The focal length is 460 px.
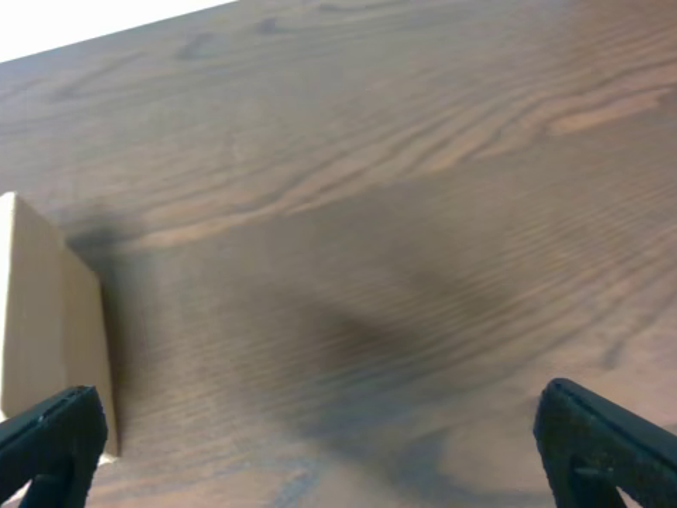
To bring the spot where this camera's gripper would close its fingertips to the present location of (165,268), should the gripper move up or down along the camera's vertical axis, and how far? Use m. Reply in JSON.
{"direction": "up", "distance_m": 0.023}

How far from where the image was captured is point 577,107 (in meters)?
0.395

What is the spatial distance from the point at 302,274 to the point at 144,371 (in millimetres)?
122

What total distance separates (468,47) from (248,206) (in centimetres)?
27.7

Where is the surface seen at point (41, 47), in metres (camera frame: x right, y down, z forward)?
(-0.342, -0.238, 0.504)

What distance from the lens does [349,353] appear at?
0.944ft

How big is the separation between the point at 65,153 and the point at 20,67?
18.6cm

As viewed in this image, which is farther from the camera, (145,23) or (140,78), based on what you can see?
(145,23)

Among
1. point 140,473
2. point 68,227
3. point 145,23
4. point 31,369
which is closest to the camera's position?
point 31,369

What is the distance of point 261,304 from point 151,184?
16.0 cm

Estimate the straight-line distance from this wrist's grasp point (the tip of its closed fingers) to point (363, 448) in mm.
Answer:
179

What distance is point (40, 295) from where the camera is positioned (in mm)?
231

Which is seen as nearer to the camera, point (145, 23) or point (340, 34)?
point (340, 34)

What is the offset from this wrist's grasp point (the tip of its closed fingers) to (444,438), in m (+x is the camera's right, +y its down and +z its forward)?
(0.064, 0.068, 0.162)

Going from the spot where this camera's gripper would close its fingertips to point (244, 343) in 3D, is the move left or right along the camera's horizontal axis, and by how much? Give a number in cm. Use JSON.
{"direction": "left", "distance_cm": 5.6}

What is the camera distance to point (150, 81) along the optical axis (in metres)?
0.468

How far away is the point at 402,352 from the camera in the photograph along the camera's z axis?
0.286m

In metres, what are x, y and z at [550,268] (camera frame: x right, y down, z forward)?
(0.141, 0.010, 0.311)

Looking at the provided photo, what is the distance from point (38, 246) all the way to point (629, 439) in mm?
279

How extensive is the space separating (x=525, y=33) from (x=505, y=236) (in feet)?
0.839

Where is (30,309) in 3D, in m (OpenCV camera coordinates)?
(-0.153, 0.028, 0.218)

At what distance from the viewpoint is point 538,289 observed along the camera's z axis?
0.303 meters

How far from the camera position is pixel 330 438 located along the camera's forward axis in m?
0.260

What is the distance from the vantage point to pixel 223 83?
45.4cm

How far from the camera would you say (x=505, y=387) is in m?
0.270

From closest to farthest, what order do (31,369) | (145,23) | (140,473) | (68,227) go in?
1. (31,369)
2. (140,473)
3. (68,227)
4. (145,23)

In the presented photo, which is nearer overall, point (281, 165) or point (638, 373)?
point (638, 373)
